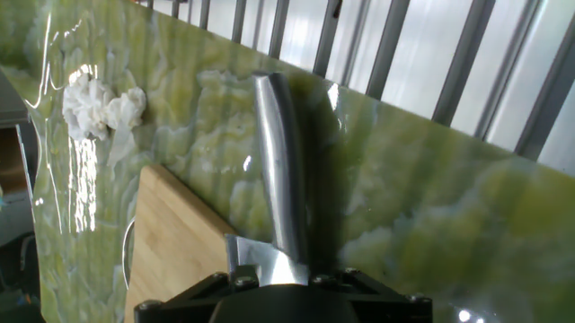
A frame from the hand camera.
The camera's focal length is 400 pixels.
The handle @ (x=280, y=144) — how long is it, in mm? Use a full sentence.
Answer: At full length, the handle @ (x=280, y=144) measures close to 101 mm.
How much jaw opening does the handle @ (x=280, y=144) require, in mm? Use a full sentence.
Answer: Measured across, the handle @ (x=280, y=144) comes to 22 mm.
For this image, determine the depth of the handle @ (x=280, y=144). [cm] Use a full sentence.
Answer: From the viewpoint of this photo, the handle @ (x=280, y=144) is 21.2 cm away.
